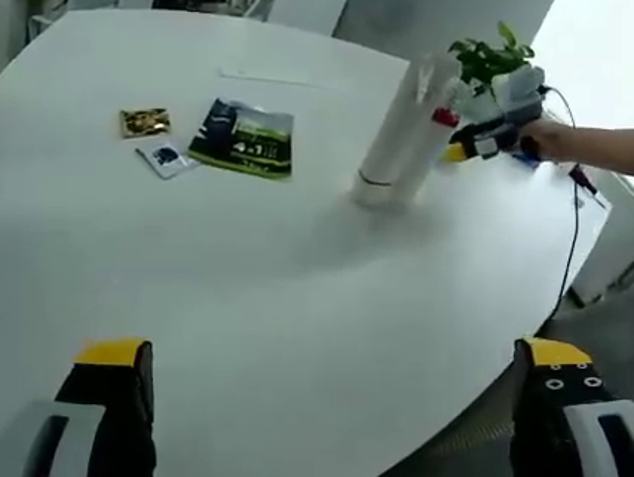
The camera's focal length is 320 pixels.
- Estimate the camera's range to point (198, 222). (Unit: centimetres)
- Around 25.7 centimetres
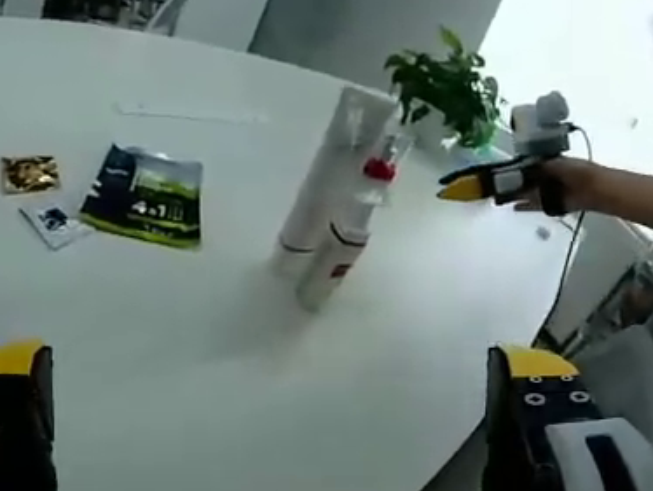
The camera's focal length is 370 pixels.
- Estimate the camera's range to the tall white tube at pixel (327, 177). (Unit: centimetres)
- Around 30.1 centimetres
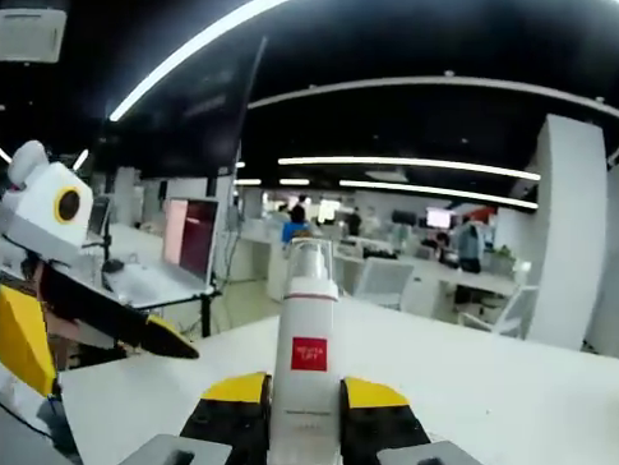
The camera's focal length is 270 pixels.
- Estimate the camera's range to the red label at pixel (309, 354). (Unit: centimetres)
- Around 10.2 centimetres
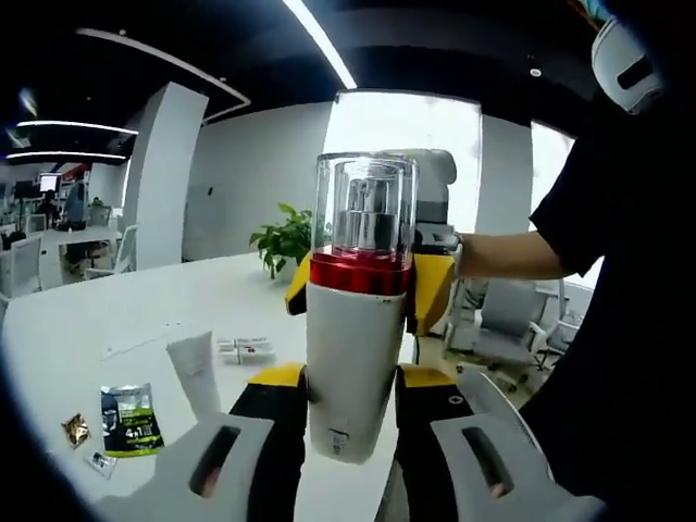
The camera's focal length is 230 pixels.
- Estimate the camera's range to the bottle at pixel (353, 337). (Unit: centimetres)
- Around 7.9 centimetres
